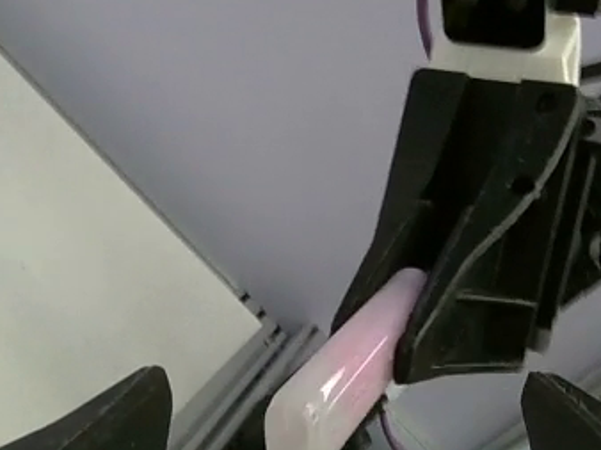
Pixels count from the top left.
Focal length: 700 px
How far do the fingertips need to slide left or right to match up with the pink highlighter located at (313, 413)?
Left: 8 mm
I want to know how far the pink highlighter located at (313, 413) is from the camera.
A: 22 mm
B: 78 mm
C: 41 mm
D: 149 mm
D
